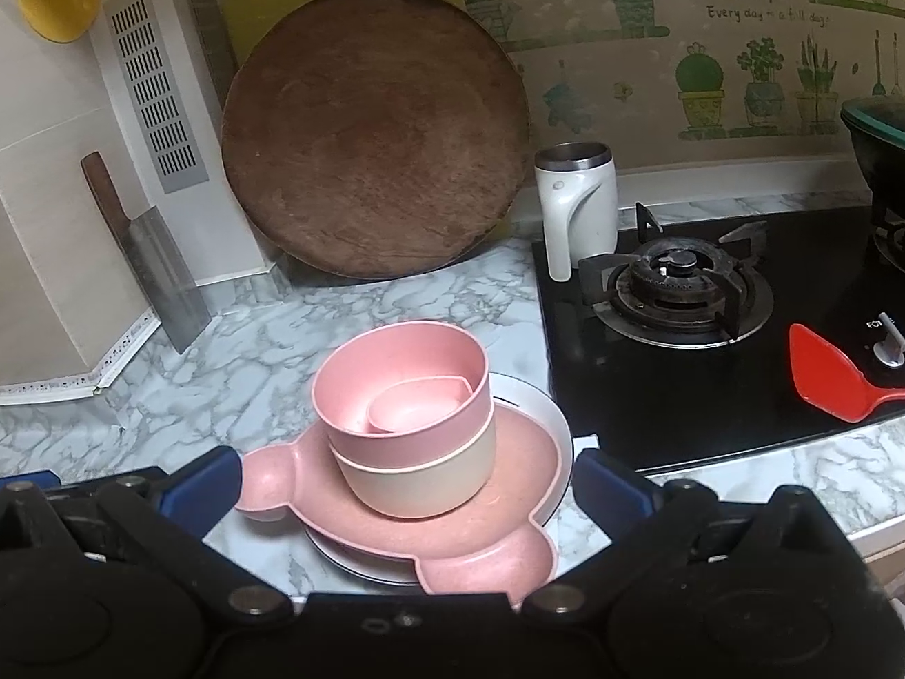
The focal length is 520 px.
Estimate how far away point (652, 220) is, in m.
0.522
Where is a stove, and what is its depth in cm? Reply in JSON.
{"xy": [667, 333], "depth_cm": 43.8}
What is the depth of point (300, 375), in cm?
55.2
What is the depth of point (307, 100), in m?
0.552
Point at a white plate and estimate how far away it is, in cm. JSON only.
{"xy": [514, 392], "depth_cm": 40.3}
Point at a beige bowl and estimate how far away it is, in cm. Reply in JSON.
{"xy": [418, 492], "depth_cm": 29.6}
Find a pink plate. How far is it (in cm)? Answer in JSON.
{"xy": [491, 544], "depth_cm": 28.1}
